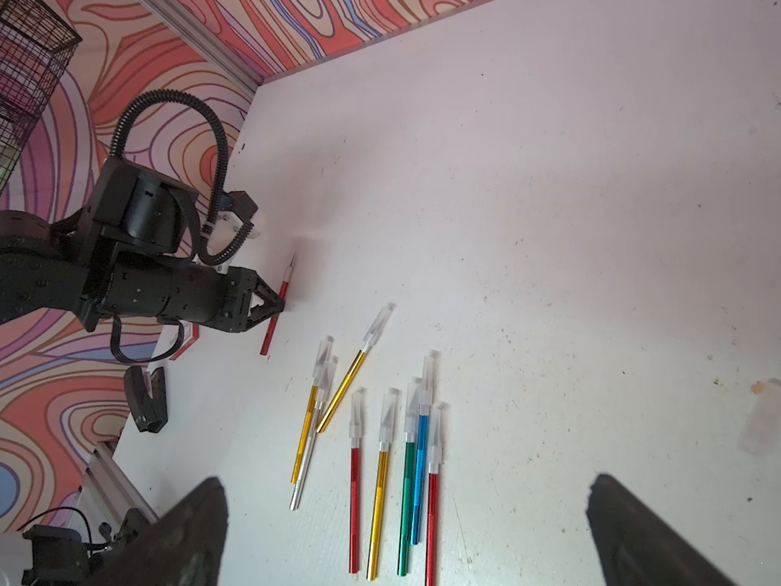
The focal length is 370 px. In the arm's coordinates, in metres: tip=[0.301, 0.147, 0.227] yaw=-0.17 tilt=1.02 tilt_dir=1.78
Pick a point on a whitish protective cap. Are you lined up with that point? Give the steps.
Whitish protective cap: at (386, 414)
Where the gripper would land if it went straight down: (571, 487)
Gap right in the picture ≈ -0.158 m
Gap up in the picture ≈ 0.055 m
Picture right, in the arm's axes = (cos(yaw), sin(yaw)) = (cos(-0.17), sin(-0.17)) = (0.986, -0.169)
Picture up, in the arm's axes = (-sin(yaw), cos(yaw)) = (0.169, 0.986)
Move = gap right × picture right + gap up × picture up = -0.158 × (0.986, -0.169) + 0.055 × (0.169, 0.986) = (-0.146, 0.081) m
New position = tip + move = (0.301, 0.147) + (-0.146, 0.081) = (0.155, 0.228) m
Distance to move = √((-0.146)² + 0.081²) = 0.167 m
Lined up (within 0.02 m)? 0.167 ≥ 0.02, so no
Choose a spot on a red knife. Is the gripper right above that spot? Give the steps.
Red knife: at (269, 336)
Where the gripper would land if it went straight down: (571, 487)
Gap right in the picture ≈ -0.356 m
Gap up in the picture ≈ 0.162 m
Picture right, in the arm's axes = (cos(yaw), sin(yaw)) = (cos(-0.17), sin(-0.17)) = (0.986, -0.169)
Picture up, in the arm's axes = (-sin(yaw), cos(yaw)) = (0.169, 0.986)
Move = gap right × picture right + gap up × picture up = -0.356 × (0.986, -0.169) + 0.162 × (0.169, 0.986) = (-0.324, 0.220) m
New position = tip + move = (0.301, 0.147) + (-0.324, 0.220) = (-0.023, 0.367) m
Distance to move = √((-0.324)² + 0.220²) = 0.392 m
Lined up (within 0.02 m)? 0.392 ≥ 0.02, so no
